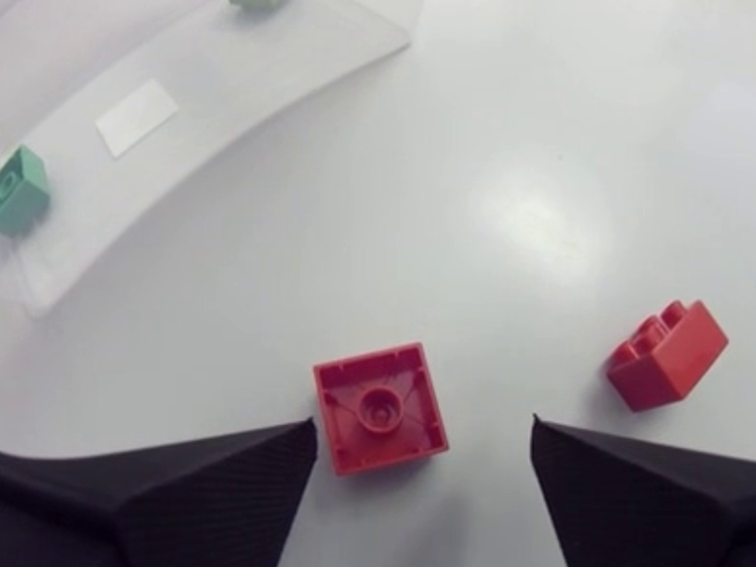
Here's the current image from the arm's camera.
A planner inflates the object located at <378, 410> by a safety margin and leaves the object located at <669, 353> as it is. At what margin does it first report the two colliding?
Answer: 2.4 inches
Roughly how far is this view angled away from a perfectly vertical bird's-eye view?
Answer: 22 deg
